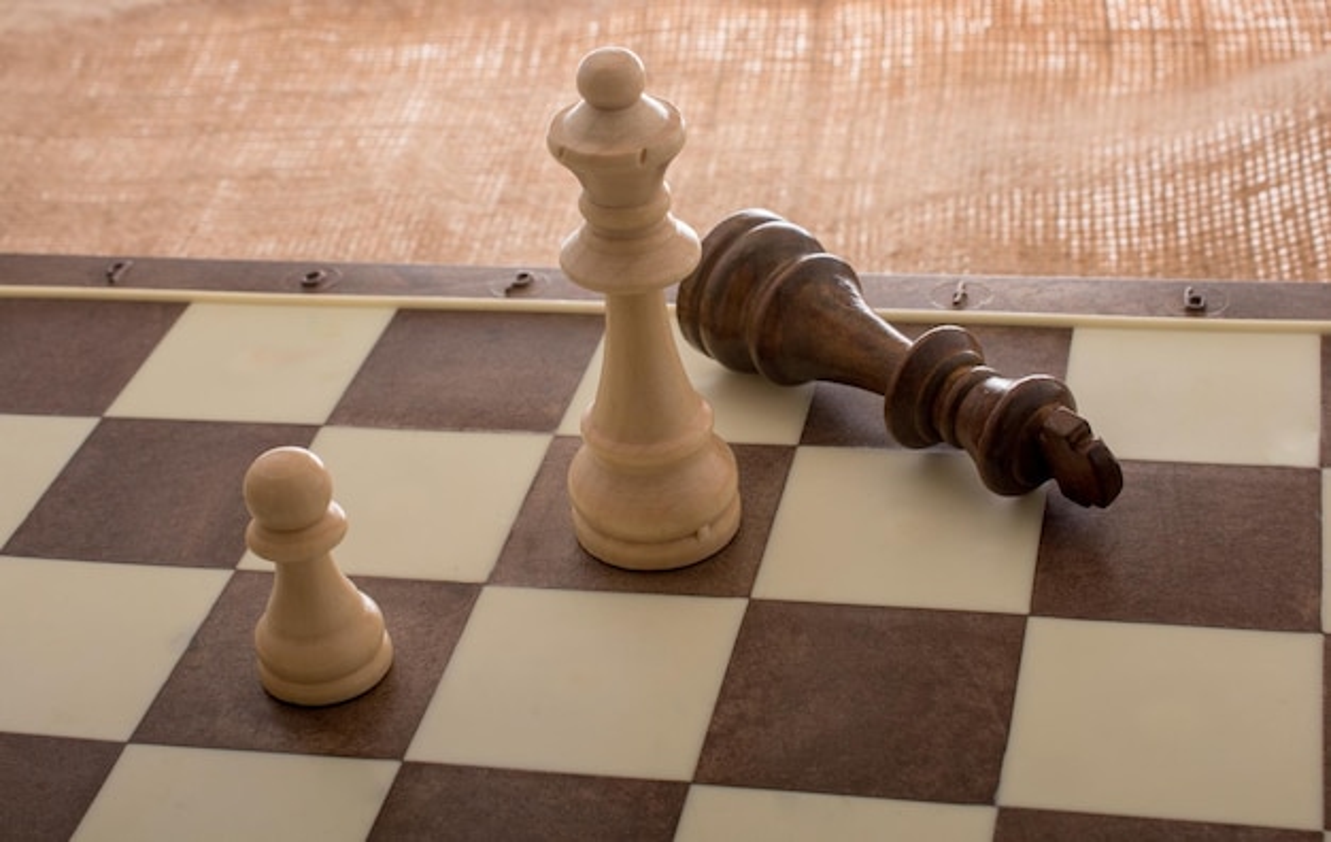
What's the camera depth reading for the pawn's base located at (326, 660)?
That's 16.5 inches.
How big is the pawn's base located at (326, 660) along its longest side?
About 0.7 inches.
